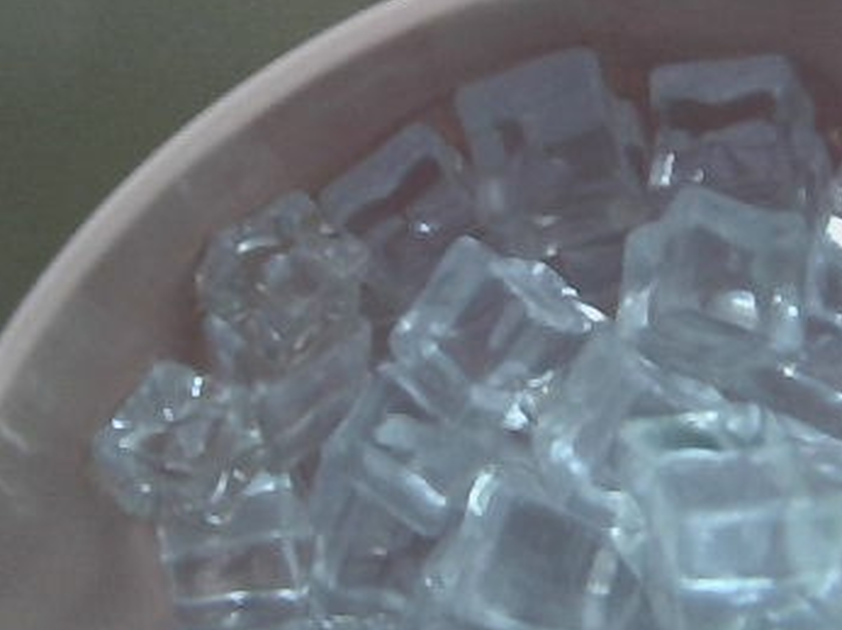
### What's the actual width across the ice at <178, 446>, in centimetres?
~2.3 cm

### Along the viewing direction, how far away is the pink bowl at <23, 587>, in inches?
~5.9 in

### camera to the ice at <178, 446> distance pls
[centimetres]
~17.3 cm

